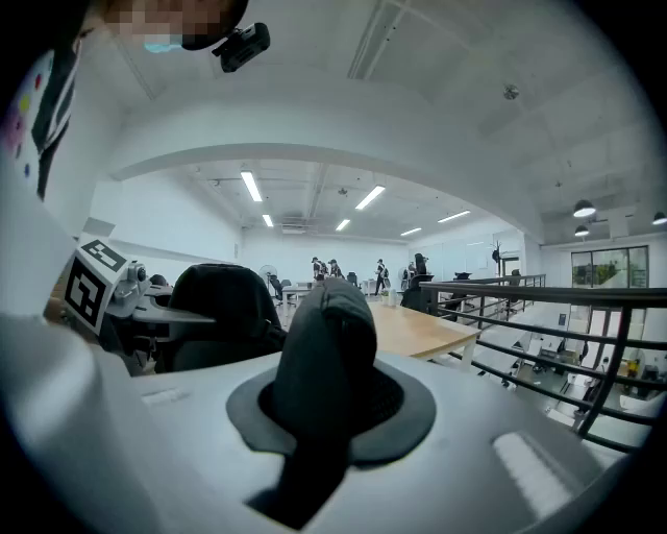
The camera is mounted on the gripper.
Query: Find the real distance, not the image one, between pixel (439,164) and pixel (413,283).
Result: Best guess: 145 centimetres.
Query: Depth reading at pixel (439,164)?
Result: Pixel (439,164) sits about 145 centimetres away.
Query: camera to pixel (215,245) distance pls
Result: Looks like 396 centimetres.
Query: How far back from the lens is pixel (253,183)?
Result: Roughly 264 centimetres from the viewpoint.
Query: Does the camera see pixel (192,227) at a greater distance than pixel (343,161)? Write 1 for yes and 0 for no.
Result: 1
